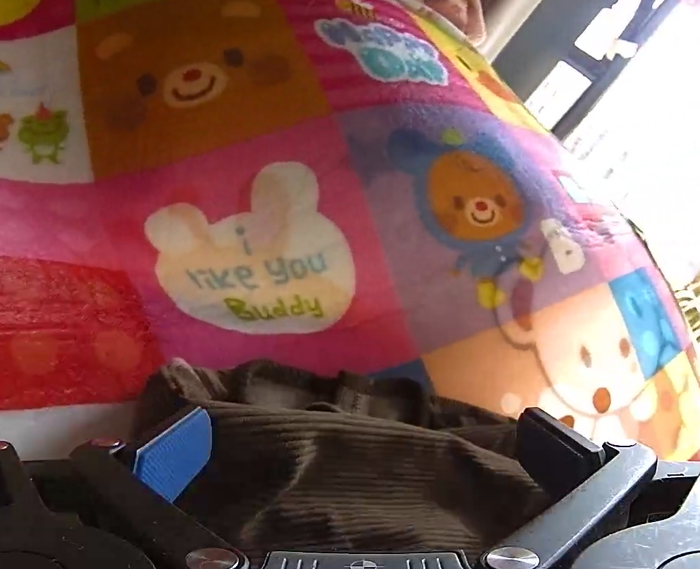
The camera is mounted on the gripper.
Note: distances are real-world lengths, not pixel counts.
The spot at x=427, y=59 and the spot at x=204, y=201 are 0.27 m apart.
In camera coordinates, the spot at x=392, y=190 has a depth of 0.38 m.
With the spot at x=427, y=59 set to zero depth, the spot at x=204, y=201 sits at -0.11 m.
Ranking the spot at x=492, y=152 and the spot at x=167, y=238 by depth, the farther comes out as the spot at x=492, y=152.
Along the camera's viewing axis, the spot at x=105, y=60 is 0.38 m out.
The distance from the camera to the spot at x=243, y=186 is 0.37 m.
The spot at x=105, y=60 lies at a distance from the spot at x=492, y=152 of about 0.35 m.
